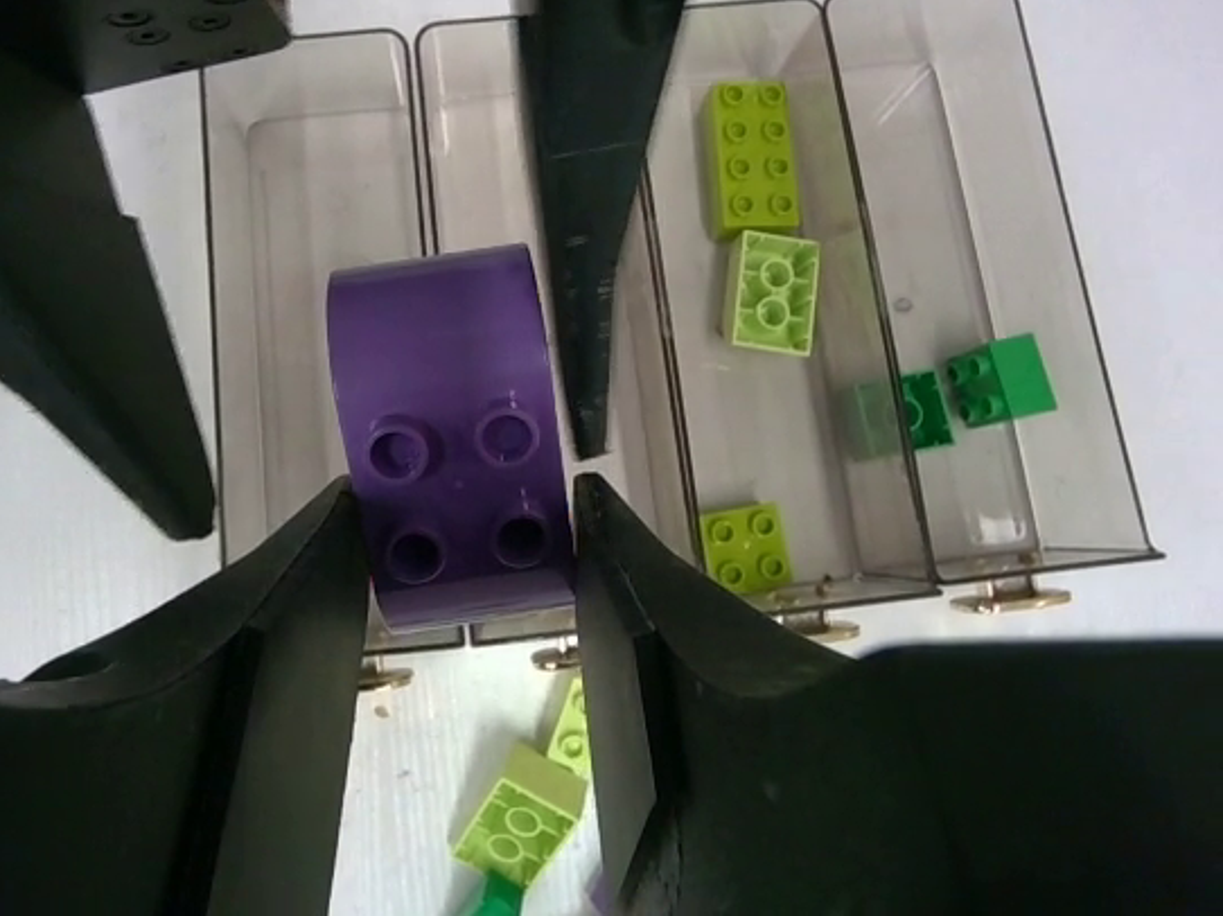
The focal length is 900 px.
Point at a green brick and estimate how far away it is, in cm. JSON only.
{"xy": [750, 125], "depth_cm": 36.6}
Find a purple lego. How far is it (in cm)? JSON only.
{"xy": [438, 339], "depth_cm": 12.8}
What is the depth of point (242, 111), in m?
0.382
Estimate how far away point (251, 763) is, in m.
0.077
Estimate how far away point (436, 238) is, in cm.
36.9
